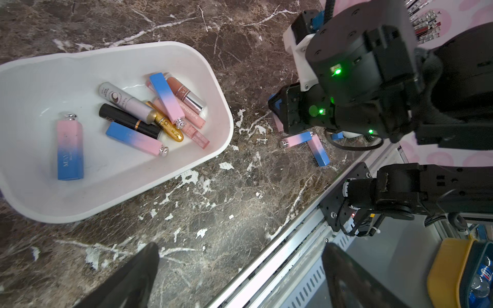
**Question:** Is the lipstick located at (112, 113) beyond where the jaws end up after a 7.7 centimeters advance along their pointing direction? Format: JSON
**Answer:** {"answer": true}

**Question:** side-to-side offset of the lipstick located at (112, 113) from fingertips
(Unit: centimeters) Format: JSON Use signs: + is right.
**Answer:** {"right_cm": -17.6}

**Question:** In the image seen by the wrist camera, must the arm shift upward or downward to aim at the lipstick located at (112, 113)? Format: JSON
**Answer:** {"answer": "up"}

